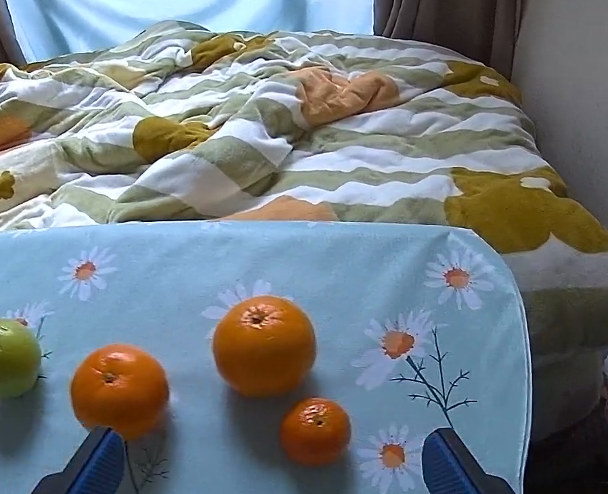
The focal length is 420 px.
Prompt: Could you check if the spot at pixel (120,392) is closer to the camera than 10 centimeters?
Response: no

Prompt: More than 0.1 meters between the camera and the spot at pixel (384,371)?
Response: yes

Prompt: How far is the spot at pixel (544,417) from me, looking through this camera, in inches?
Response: roughly 19.3 inches

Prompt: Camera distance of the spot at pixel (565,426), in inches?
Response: roughly 19.9 inches

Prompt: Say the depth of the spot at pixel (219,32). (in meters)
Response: roughly 1.331 meters

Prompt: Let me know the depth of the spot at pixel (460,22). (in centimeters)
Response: roughly 112.4 centimeters

